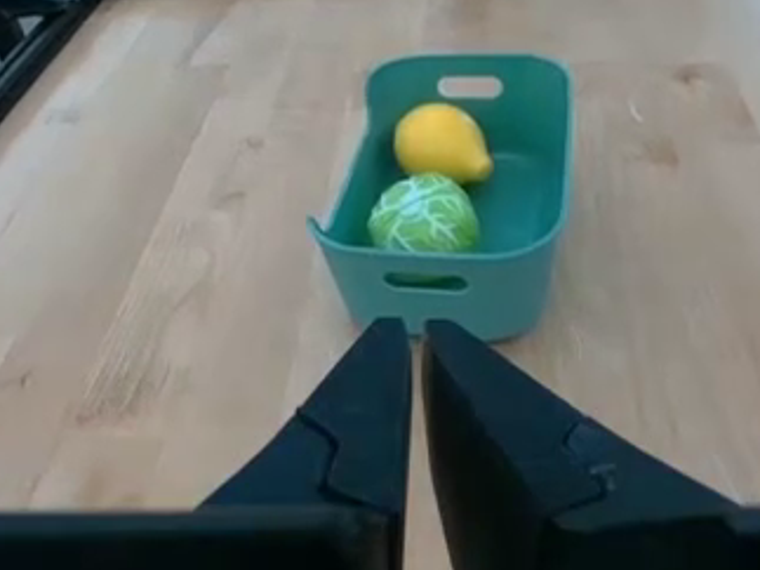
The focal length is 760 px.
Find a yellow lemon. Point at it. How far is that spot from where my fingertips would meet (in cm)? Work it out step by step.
Where the fingertips would meet: pixel (420, 360), depth ≈ 11.0 cm
Yellow lemon: pixel (441, 140), depth ≈ 38.0 cm
Ahead = object depth − fingertip depth = 38.0 − 11.0 = 27.0 cm
Right of the fingertips ≈ 3.5 cm
Down from the fingertips ≈ -6.2 cm
Straight-line distance = √(ahead² + right² + down²) = √(27.0² + 3.5² + (-6.2)²) = 27.9 cm
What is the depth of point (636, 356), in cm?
30.7
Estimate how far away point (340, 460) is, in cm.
6.6
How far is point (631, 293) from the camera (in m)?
0.333
